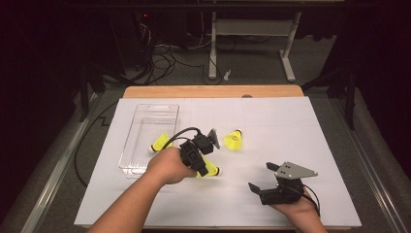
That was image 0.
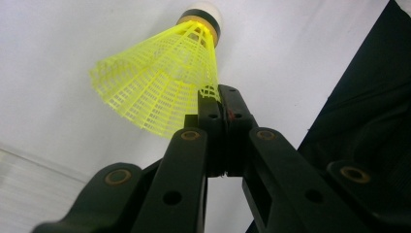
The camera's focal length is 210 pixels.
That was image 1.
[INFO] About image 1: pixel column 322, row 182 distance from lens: 0.056 m
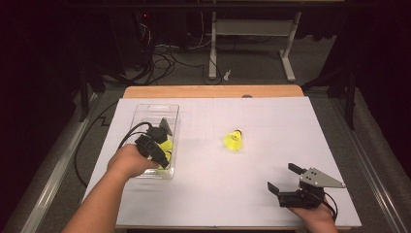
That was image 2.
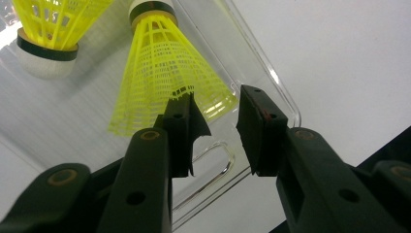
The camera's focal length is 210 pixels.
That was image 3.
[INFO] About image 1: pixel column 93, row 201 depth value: 0.051 m
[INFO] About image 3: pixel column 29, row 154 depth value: 0.147 m
